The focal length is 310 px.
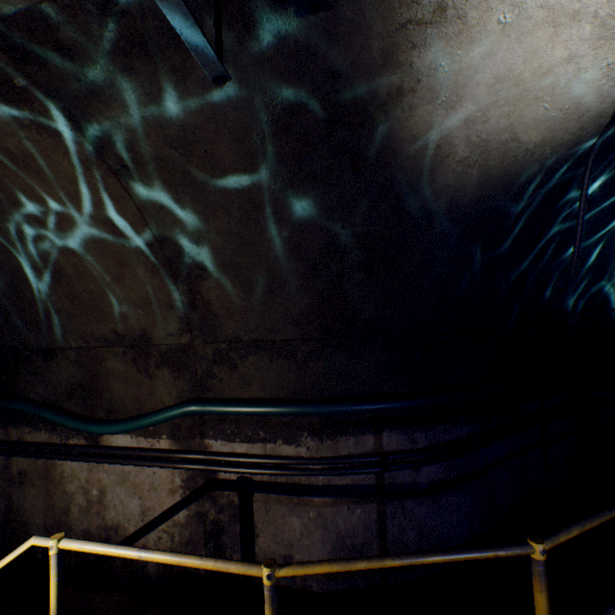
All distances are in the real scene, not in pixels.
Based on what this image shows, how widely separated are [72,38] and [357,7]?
4.58ft

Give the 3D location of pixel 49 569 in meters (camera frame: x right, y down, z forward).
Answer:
(-2.89, 2.94, 3.45)

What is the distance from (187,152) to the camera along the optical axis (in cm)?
204

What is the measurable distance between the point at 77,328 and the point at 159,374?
106cm

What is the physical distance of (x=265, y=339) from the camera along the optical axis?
2.84m

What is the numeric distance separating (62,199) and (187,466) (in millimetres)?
2578

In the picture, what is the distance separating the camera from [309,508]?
2.79 metres

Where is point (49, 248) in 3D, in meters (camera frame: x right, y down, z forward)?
(-2.38, -0.55, 2.84)

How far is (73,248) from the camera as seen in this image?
9.18 feet

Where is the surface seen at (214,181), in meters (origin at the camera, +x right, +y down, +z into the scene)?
(-0.66, -0.90, 2.19)

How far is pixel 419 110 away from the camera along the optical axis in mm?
1850

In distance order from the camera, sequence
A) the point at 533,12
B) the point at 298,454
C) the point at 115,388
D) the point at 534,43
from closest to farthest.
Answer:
the point at 533,12, the point at 534,43, the point at 298,454, the point at 115,388

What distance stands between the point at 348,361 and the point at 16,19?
288 cm

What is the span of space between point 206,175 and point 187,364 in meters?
1.82

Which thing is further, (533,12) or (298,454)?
(298,454)

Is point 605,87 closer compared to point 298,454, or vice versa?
point 605,87

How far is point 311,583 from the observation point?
2.76m

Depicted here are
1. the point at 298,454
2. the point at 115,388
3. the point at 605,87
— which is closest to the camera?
the point at 605,87

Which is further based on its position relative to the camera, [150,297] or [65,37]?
[150,297]

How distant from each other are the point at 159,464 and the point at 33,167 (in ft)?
9.02

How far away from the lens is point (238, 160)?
2055mm

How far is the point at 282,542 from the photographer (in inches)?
112

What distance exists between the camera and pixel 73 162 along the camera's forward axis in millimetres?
2180
